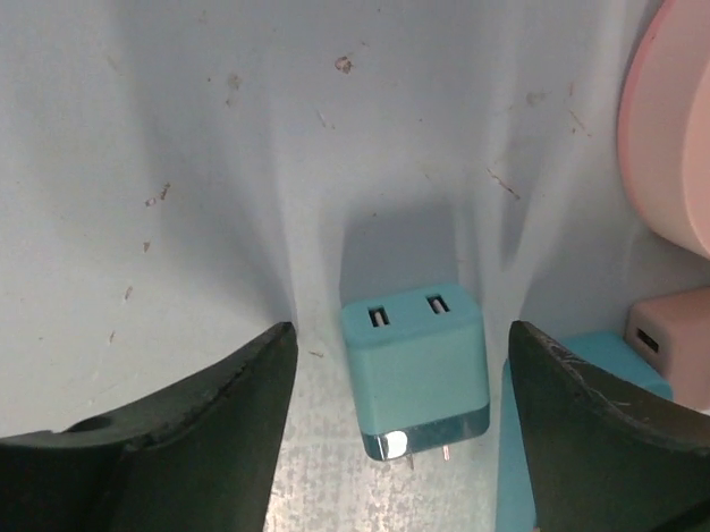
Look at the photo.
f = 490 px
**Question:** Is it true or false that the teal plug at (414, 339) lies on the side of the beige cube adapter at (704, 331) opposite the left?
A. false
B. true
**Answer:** A

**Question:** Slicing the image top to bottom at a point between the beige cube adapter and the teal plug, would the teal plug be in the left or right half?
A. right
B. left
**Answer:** B

